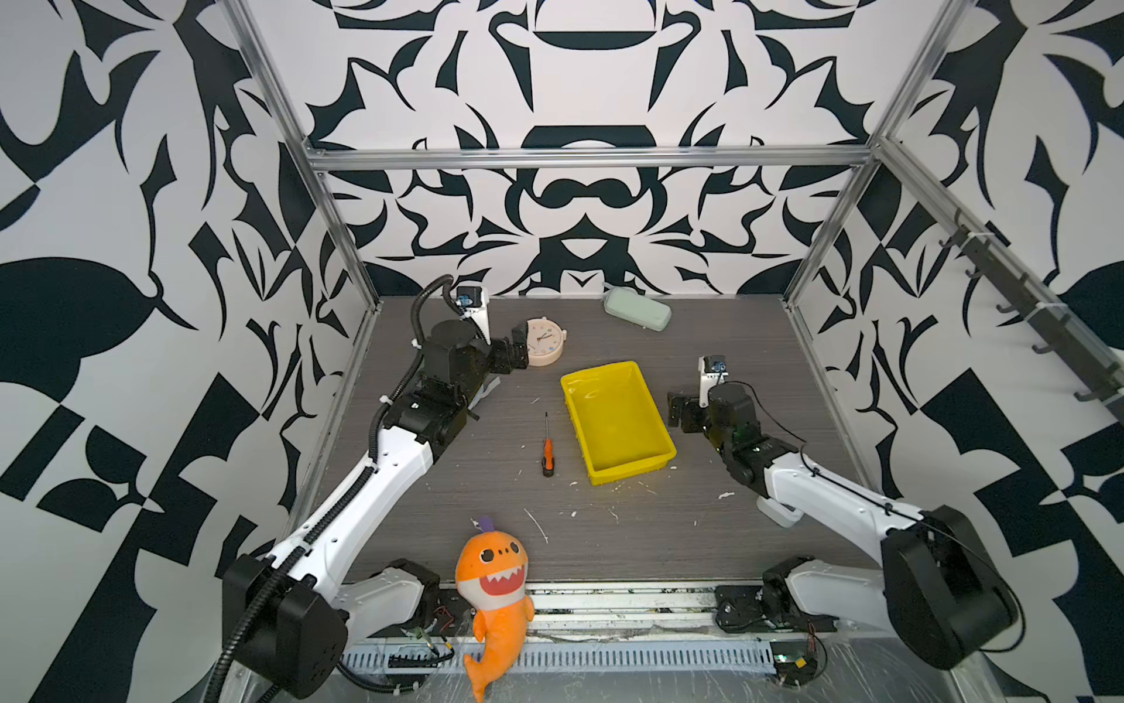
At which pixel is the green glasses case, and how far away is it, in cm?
(624, 304), 119.3 cm
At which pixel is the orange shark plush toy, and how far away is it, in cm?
(490, 571), 72.1 cm
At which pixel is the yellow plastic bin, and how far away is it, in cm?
(622, 432), 98.7 cm
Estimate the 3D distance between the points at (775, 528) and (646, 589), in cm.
27.7
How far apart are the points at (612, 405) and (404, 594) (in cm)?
55.2
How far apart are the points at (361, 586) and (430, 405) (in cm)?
23.7
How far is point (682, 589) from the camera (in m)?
0.79
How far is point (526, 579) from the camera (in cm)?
76.3
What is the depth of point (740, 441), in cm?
67.6
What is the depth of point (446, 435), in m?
0.56
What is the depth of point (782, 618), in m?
0.67
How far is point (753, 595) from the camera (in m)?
0.76
